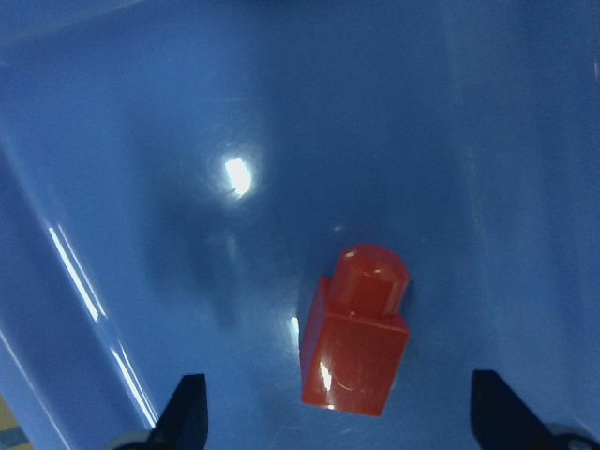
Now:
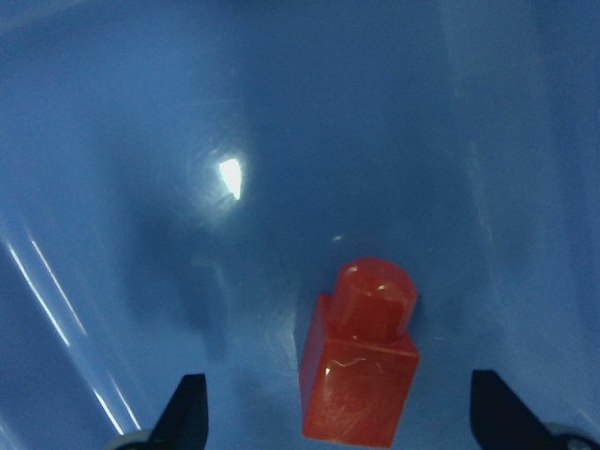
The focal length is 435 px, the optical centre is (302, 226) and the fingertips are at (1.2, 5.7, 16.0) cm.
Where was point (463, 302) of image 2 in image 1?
[452, 289]
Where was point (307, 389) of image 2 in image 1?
[307, 359]
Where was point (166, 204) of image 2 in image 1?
[187, 189]
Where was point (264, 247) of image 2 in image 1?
[273, 232]
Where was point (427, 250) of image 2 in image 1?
[420, 241]
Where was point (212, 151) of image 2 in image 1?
[230, 143]
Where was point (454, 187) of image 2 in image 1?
[447, 185]
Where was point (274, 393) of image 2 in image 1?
[276, 368]
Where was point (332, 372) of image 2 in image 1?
[331, 344]
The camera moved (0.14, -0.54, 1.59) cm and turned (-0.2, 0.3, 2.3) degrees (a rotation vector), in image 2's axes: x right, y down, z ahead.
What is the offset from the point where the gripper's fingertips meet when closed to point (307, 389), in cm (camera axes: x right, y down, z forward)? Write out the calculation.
Match in image 1: (307, 359)
Lens distortion: small
Corrected for the turn = (307, 359) rotated by (0.2, -0.3, -2.3) degrees = (310, 357)
Disparity in y = 357 - 389 = -32 px
Pixels from centre = 357 - 226 = 131 px
Depth = (focal length × move down - pixels from centre × move ahead) / disparity = (435 × (-0.54) - 131 × 1.59) / (-32) = (-234.9 - 208.29) / (-32) = -443.19 / (-32) = 13.8 cm
Right of the camera = (x - centre x) × depth / focal length = (307 - 302) × 13.8 / 435 = 0.2 cm
Down from the camera = (y - centre y) × depth / focal length = (389 - 226) × 13.8 / 435 = 5.2 cm
Offset = (right, down, depth) - fingertips = (0.2, 5.2, 13.8) - (1.2, 5.7, 16.0) = (-1.0, -0.5, -2.2) cm
Is that point where the fingertips would close? yes
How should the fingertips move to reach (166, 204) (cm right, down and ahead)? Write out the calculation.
Match in image 1: (187, 189)
Lens distortion: small
Corrected for the turn = (187, 189) rotated by (0.2, -0.3, -2.3) degrees = (183, 192)
Disparity in x = 183 - 166 = 17 px
Pixels from centre = 183 - 302 = -119 px
Depth = (focal length × move right - pixels from centre × move ahead) / disparity = (435 × 0.14 - (-119) × 1.59) / 17 = (60.9 - (-189.21)) / 17 = 250.11 / 17 = 14.7 cm
Right of the camera = (x - centre x) × depth / focal length = (166 - 302) × 14.7 / 435 = -4.6 cm
Down from the camera = (y - centre y) × depth / focal length = (204 - 226) × 14.7 / 435 = -0.7 cm
Offset = (right, down, depth) - fingertips = (-4.6, -0.7, 14.7) - (1.2, 5.7, 16.0) = (-5.8, -6.4, -1.3) cm
Is that point where the fingertips would close? no
